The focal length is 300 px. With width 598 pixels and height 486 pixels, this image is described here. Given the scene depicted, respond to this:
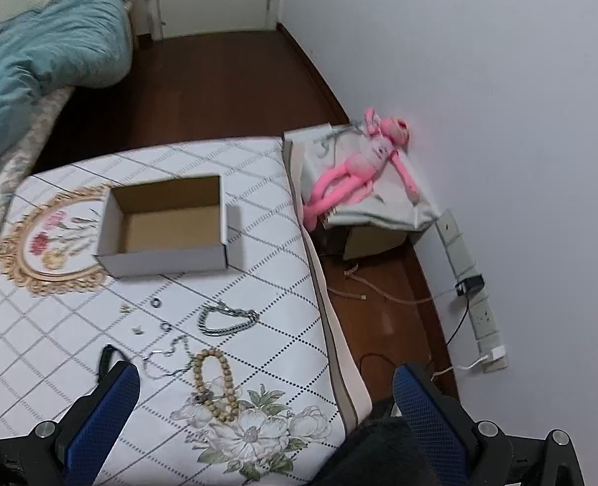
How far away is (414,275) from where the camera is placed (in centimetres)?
94.2

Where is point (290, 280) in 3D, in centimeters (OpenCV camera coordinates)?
(-1.2, 5.3, 42.6)

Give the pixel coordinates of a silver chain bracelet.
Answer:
(227, 322)

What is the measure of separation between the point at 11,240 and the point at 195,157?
1.307ft

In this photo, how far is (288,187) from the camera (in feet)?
1.724

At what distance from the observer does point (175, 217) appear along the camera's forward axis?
0.449m

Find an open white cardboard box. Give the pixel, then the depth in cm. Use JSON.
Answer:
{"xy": [169, 226], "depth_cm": 44.0}

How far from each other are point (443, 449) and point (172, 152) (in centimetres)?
58.5

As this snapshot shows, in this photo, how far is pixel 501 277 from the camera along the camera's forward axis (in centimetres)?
59.5

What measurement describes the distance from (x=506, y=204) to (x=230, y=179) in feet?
1.914

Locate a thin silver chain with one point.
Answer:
(166, 361)

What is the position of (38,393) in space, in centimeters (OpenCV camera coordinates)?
(-36.7, 20.5, 26.9)

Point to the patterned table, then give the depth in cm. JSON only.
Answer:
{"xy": [279, 307], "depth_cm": 40.4}

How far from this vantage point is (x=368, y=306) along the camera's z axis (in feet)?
2.955

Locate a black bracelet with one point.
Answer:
(105, 361)

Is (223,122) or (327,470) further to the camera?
(223,122)

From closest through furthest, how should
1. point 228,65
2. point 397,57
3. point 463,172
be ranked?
point 463,172
point 397,57
point 228,65

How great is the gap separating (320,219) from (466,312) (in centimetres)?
47.5

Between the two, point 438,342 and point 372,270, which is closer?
point 438,342

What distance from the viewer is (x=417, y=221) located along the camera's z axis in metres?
0.858

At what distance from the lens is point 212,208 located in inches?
18.35

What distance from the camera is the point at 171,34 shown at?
1.744 m

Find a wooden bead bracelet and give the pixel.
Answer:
(215, 385)
